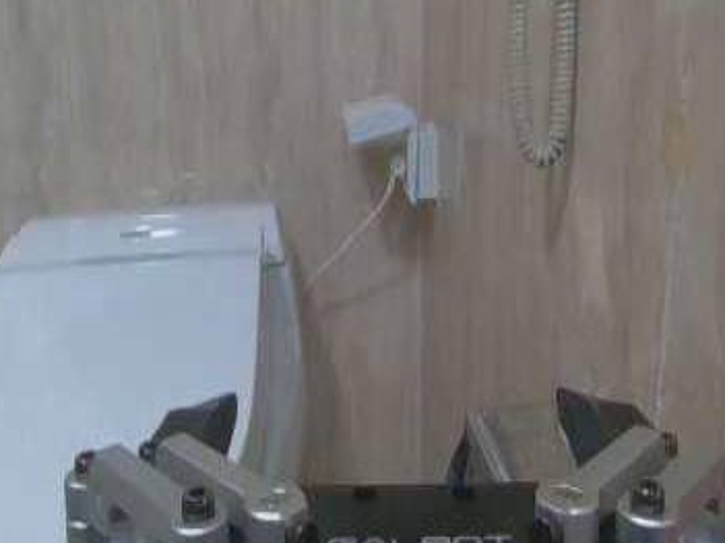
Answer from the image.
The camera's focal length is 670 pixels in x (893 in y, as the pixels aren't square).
Q: how far away is the lid located at (100,387) from the camera in this shot
(1) 134.4 cm
(2) 374.7 cm
(3) 224.4 cm
(4) 80.5 cm
A: (4)
Q: What is the depth value of point (471,254)?
(1) 32.3 cm
(2) 95.5 cm
(3) 55.6 cm
(4) 164.2 cm
A: (2)
Q: I'd like to know which is nearer the camera: point (459,219) or point (573,69).
(1) point (459,219)
(2) point (573,69)
A: (2)
Q: closest to cam between point (453,155) and point (550,252)?
(1) point (550,252)
(2) point (453,155)
A: (1)
Q: How far is point (21,190) from me, looking through this camera?
(1) 120.5 cm
(2) 503.8 cm
(3) 246.4 cm
A: (1)
Q: Would point (277,269) be more than 150 cm from the camera in this shot?
(1) Yes
(2) No
A: (2)
Q: dist point (550,252) to the lid located at (100,387)?
(1) 116.1 cm
(2) 53.0 cm
A: (2)
Q: Estimate, in the real 3D scene, the distance from point (277,269) to point (21,190).
(1) 83.7 cm
(2) 51.5 cm
(3) 31.7 cm
A: (2)
